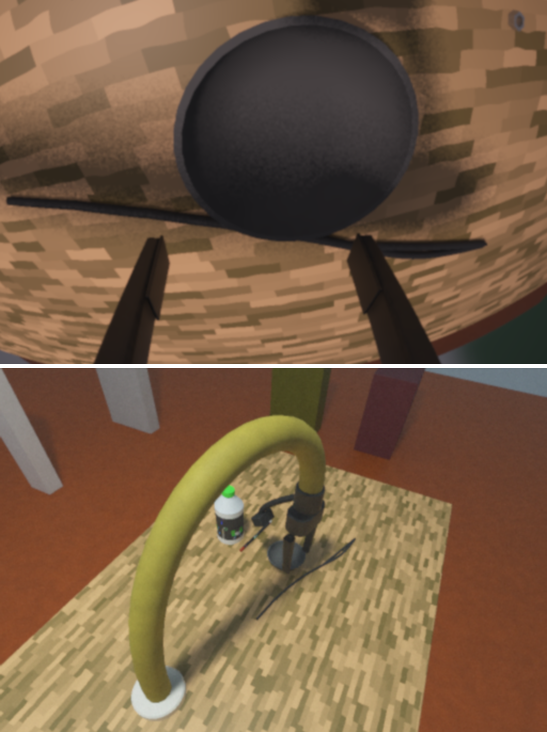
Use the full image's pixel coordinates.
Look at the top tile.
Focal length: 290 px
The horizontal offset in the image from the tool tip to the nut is 0.14 m right.
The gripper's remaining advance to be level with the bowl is 0.04 m.
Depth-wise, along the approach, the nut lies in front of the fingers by 0.04 m.
